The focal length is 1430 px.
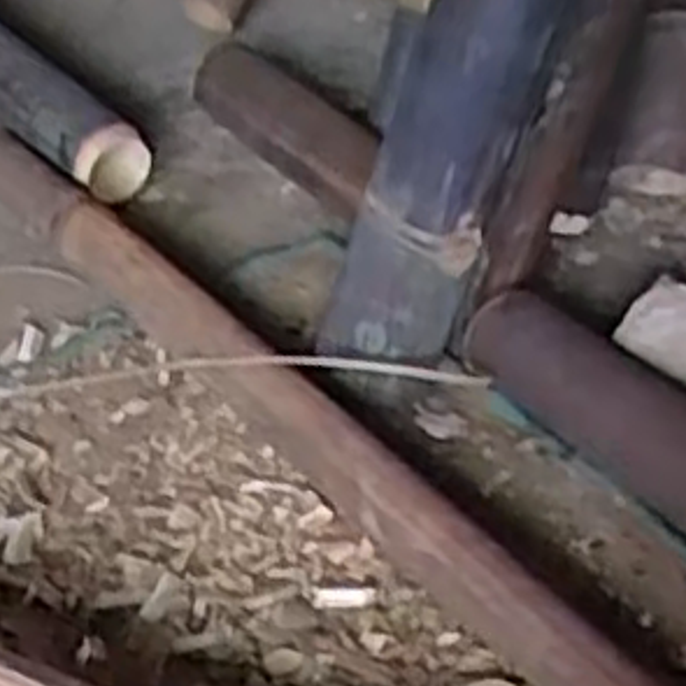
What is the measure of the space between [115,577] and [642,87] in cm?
44.2

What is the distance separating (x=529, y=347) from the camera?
771 millimetres

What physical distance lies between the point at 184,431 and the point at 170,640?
0.147 m

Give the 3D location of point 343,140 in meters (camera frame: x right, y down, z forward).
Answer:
(0.000, -0.129, 0.919)

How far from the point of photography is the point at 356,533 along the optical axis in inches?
28.71

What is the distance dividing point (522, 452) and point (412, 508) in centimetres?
10.6

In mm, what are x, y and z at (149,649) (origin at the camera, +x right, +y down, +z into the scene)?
(-93, 148, 685)

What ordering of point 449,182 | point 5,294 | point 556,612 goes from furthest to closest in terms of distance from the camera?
point 5,294, point 449,182, point 556,612

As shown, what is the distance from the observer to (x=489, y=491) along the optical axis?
74.6 centimetres

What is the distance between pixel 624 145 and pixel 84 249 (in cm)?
34.3

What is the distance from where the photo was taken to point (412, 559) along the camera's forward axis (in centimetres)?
68.8

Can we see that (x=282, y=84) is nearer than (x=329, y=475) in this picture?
No

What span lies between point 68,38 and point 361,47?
23.7cm

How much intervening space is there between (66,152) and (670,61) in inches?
15.49

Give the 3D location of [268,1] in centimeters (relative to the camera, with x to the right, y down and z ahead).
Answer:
(-6.4, -29.1, 122.6)

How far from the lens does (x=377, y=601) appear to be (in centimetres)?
70.1

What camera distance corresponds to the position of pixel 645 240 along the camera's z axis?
0.929m

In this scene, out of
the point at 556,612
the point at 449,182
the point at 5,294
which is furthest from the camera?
the point at 5,294

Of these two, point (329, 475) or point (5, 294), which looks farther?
point (5, 294)

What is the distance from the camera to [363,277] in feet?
2.531

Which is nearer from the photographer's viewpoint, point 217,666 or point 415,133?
point 217,666

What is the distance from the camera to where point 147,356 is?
2.741 ft

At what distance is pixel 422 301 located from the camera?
30.77 inches
